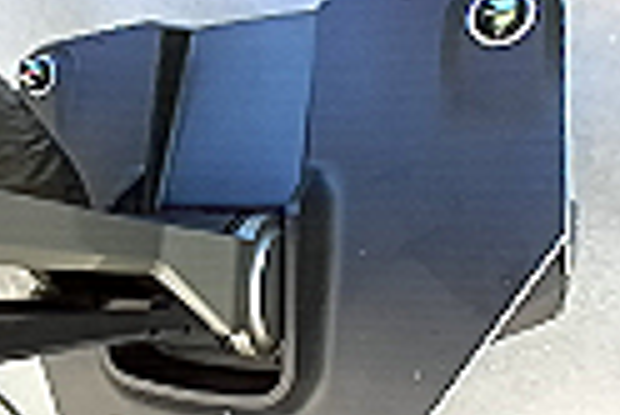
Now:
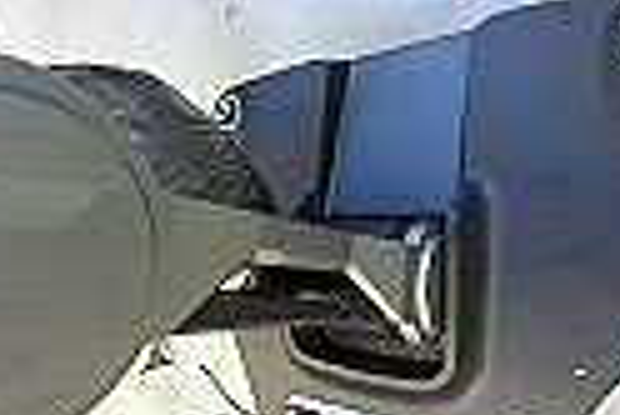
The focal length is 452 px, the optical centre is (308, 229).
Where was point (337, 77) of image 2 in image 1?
[175, 48]
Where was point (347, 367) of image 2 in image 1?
[179, 386]
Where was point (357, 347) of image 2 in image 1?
[189, 360]
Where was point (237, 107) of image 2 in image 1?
[52, 71]
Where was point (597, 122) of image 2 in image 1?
[437, 113]
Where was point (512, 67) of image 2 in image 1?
[357, 49]
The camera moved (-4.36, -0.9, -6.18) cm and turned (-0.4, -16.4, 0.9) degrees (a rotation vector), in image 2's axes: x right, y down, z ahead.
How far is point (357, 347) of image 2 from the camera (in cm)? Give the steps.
In image 1: (189, 360)
Lens distortion: small
Without the rotation = (189, 360) rotated by (0.4, 16.4, -0.9) degrees = (323, 353)
Parallax in x = 323 - 357 = -34 px
Pixels from centre = 323 - 308 = 15 px
Depth = (focal length * move right - pixels from centre * move ahead) / parallax = (452 * (-4.36) - 15 * (-6.18)) / (-34) = (-1970.72 - (-92.7)) / (-34) = -1878.02 / (-34) = 55.2 cm
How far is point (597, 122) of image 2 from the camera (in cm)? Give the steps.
In image 1: (437, 113)
Lens distortion: small
Without the rotation = (437, 113) rotated by (0.4, 16.4, -0.9) degrees = (592, 90)
Parallax in y = 90 - 122 = -32 px
Pixels from centre = 90 - 229 = -139 px
Depth = (focal length * move down - pixels from centre * move ahead) / parallax = (452 * (-0.9) - (-139) * (-6.18)) / (-32) = (-406.8 - 859.02) / (-32) = -1265.82 / (-32) = 39.6 cm
